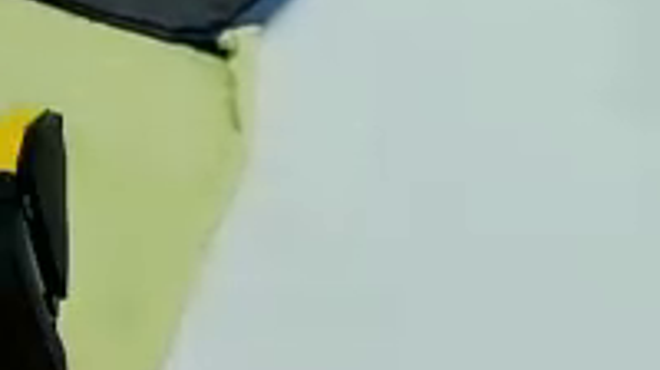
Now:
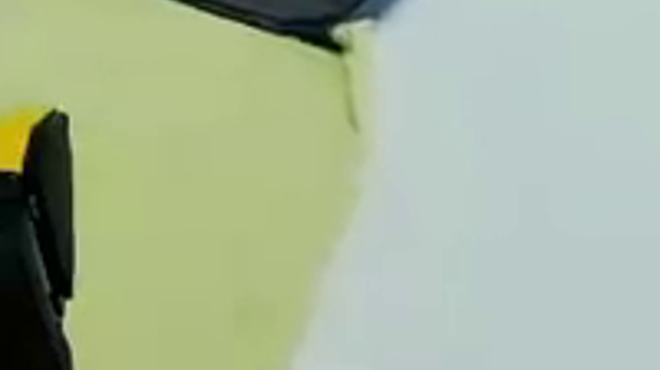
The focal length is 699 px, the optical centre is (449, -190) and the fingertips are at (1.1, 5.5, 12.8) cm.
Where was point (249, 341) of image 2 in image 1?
[131, 328]
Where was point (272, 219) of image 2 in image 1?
[158, 214]
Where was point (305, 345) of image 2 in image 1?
[183, 329]
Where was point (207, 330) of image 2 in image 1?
[98, 317]
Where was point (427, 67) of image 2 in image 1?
[315, 69]
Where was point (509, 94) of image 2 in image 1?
[391, 90]
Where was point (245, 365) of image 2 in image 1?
[128, 349]
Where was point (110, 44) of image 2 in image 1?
[13, 59]
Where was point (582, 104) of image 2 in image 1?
[464, 97]
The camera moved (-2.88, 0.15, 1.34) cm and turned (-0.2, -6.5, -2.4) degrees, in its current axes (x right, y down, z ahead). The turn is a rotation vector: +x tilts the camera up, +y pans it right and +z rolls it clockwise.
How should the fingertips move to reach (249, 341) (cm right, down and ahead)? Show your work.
Same point in image 1: (131, 328)
Lens distortion: too large to triangulate
Estimated depth ~ 15.8 cm
Right of the camera ~ -6.0 cm
Down from the camera ~ 16.0 cm
Offset = (right, down, depth) - fingertips = (-6.0, 16.0, 15.8) - (1.1, 5.5, 12.8) = (-7.1, 10.5, 3.0) cm
Between the fingers? no
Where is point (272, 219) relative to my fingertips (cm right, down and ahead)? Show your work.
Same point in image 1: (158, 214)
Lens distortion: too large to triangulate
Estimated depth ~ 21.7 cm
Right of the camera ~ -6.5 cm
Down from the camera ~ 14.9 cm
Offset = (right, down, depth) - fingertips = (-6.5, 14.9, 21.7) - (1.1, 5.5, 12.8) = (-7.6, 9.4, 8.9) cm
Between the fingers? no
